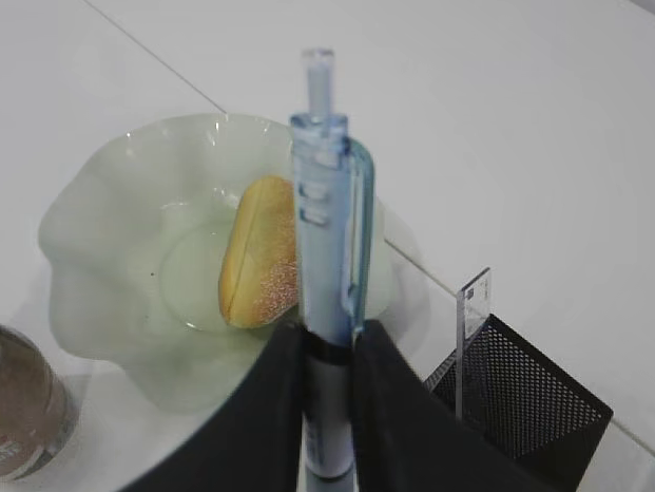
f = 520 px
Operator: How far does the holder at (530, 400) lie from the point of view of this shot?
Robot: 28.2 cm
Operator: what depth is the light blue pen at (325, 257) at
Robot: 10.0 cm
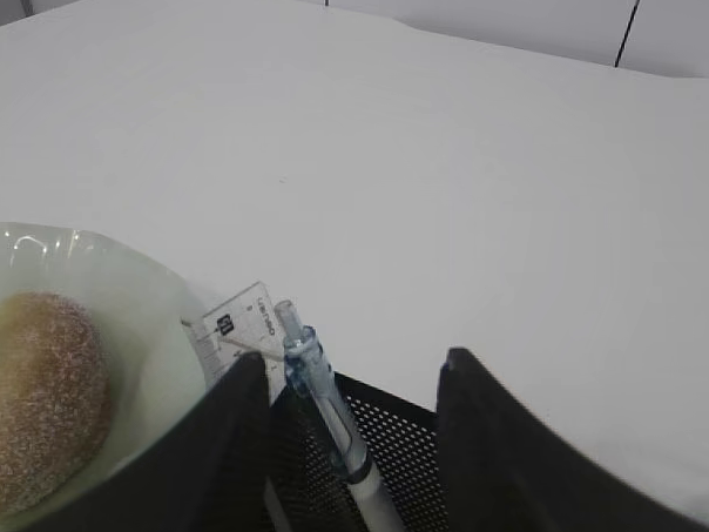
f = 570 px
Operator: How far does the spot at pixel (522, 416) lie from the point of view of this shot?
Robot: 9.0 cm
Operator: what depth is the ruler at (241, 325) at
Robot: 16.7 cm
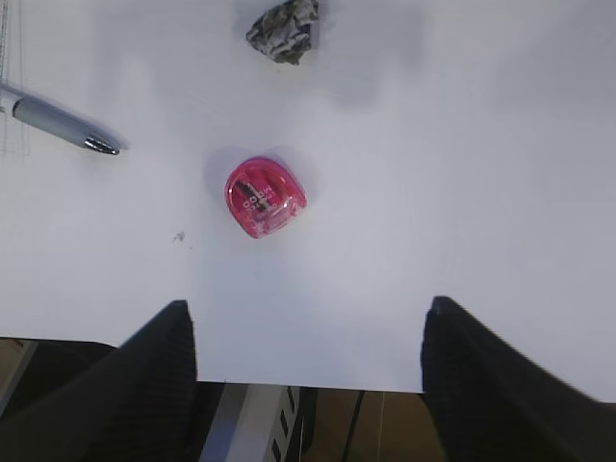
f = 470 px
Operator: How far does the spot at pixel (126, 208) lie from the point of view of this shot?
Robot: 27.2 cm
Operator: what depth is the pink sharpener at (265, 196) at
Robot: 24.9 cm
